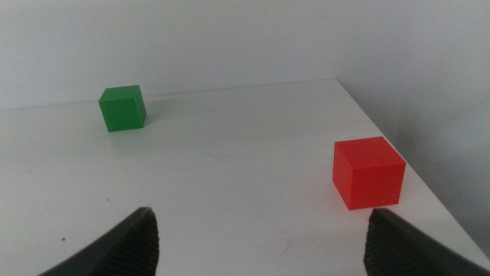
forward gap from the fingertips along the gripper's axis to the green cube at (122, 108): 38.9 centimetres
the red cube at (367, 172) lateral displacement relative to the gripper: right by 10.6 centimetres
gripper advance to level with the red cube at (367, 172): 18.7 centimetres
the green cube at (122, 108) lateral offset from jaws: left by 18.5 centimetres
